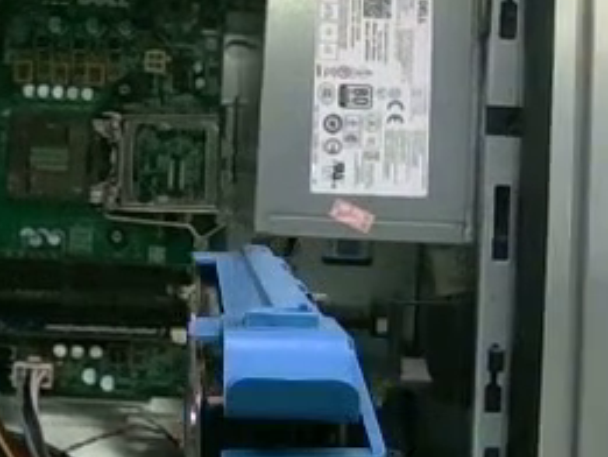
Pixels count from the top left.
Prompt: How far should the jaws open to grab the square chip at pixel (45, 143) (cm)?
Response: 4.1

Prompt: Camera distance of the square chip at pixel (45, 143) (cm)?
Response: 47.0

